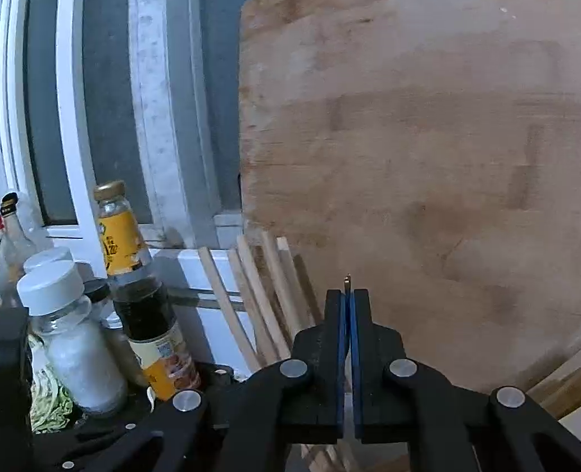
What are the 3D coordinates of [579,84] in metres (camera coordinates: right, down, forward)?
(0.137, -0.072, 0.113)

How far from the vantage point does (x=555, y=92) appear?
0.12 m

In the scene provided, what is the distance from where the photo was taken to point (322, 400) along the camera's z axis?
0.08 metres

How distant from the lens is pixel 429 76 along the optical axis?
16.8cm

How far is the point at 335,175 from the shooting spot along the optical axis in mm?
225

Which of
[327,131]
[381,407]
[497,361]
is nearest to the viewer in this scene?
[381,407]

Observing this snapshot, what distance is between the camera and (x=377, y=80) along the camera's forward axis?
0.624 feet

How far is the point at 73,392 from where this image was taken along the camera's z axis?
306mm

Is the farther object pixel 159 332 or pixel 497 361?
pixel 159 332

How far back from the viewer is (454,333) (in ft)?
0.62

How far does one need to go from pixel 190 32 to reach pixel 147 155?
14.8 cm

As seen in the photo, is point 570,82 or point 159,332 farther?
point 159,332

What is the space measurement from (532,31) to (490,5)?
28 millimetres

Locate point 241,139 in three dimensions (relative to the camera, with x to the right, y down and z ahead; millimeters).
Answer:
(-42, -80, 284)

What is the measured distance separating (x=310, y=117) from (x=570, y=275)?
0.19m

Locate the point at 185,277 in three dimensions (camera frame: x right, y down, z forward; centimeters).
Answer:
(-11.7, 4.7, 37.1)

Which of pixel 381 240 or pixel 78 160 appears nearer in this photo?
pixel 381 240

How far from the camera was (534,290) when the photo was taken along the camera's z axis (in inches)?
5.91

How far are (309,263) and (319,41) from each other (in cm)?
16.0

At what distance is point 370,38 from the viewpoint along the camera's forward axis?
0.614 ft

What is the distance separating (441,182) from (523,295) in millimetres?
79

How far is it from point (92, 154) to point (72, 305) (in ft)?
0.65

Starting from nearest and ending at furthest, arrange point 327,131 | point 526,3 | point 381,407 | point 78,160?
1. point 381,407
2. point 526,3
3. point 327,131
4. point 78,160
